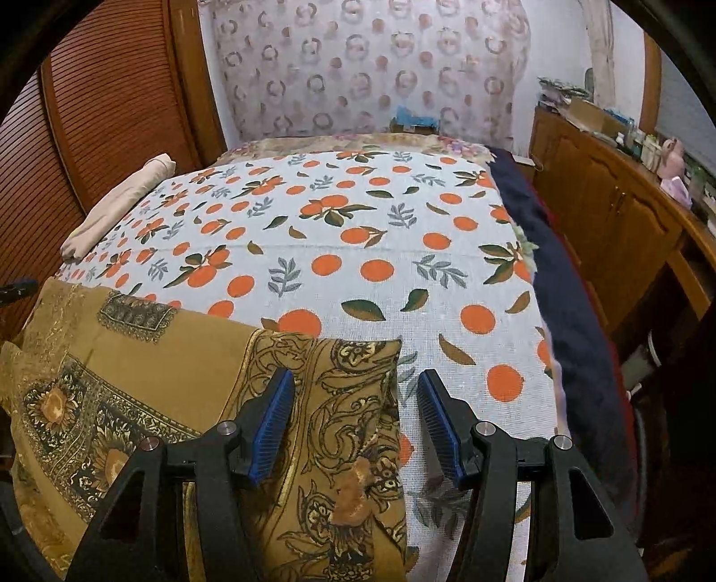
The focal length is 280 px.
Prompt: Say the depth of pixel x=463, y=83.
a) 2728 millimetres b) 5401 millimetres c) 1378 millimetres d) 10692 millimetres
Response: c

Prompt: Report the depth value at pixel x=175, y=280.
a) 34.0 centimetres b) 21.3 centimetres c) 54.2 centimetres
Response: b

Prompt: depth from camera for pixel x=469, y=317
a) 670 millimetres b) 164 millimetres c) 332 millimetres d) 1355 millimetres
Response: b

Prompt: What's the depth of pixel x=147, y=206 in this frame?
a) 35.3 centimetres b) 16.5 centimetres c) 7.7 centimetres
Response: a

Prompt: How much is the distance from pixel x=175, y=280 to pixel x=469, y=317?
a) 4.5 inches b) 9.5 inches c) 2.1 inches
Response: b

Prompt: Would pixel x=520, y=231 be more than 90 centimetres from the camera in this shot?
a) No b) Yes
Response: a

